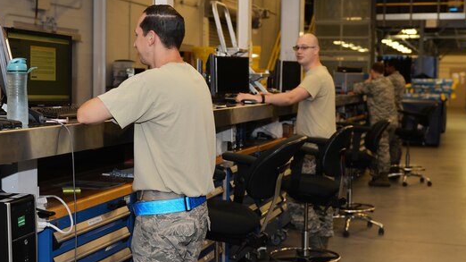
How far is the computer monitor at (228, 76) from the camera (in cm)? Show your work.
Edges: (223, 55), (223, 97)
Actual size ≈ 30.6 cm
Size in the image = 97 − 55 = 42 px
Focal length ≈ 680 px
Distance = focal length × actual size ÷ size in the image = 680 × 30.6 ÷ 42 = 495.4 cm
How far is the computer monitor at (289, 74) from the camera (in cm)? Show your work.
Edges: (287, 60), (287, 91)
Actual size ≈ 28.7 cm
Size in the image = 91 − 60 = 31 px
Distance = focal length × actual size ÷ size in the image = 680 × 28.7 ÷ 31 = 629.5 cm
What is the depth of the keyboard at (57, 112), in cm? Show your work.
Edges: (33, 109), (77, 107)
Actual size ≈ 17.5 cm
Size in the image = √((77 − 33)² + (109 − 107)²) = 44 px
Distance = focal length × actual size ÷ size in the image = 680 × 17.5 ÷ 44 = 270.5 cm
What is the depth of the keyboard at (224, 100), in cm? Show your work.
Edges: (212, 101), (236, 101)
Actual size ≈ 16.9 cm
Size in the image = 236 − 212 = 24 px
Distance = focal length × actual size ÷ size in the image = 680 × 16.9 ÷ 24 = 478.8 cm
